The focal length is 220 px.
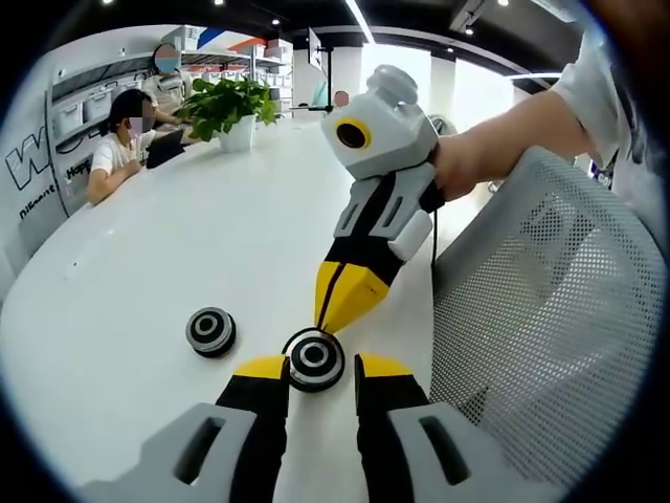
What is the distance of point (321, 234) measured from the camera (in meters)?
0.283

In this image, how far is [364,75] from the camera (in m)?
3.819

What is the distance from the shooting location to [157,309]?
17.6 centimetres

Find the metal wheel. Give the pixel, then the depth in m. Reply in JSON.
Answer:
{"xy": [317, 357], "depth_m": 0.138}

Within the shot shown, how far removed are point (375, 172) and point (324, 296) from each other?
10.3 centimetres

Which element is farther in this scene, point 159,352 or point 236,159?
point 236,159

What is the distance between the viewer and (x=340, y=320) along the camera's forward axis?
135 mm

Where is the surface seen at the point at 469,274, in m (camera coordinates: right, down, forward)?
(0.147, 0.020, 0.204)

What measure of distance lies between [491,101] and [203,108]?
5.288m

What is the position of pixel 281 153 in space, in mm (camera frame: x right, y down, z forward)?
(-153, -307, 608)

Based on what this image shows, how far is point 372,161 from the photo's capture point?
156mm

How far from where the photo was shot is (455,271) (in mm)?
222

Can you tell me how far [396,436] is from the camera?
46 mm

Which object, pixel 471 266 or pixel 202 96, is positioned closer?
pixel 471 266

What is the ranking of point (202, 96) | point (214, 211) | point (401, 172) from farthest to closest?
point (202, 96) > point (214, 211) > point (401, 172)

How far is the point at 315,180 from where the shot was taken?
42.9cm

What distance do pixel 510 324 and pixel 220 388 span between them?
0.235 meters

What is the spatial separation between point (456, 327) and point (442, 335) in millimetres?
17
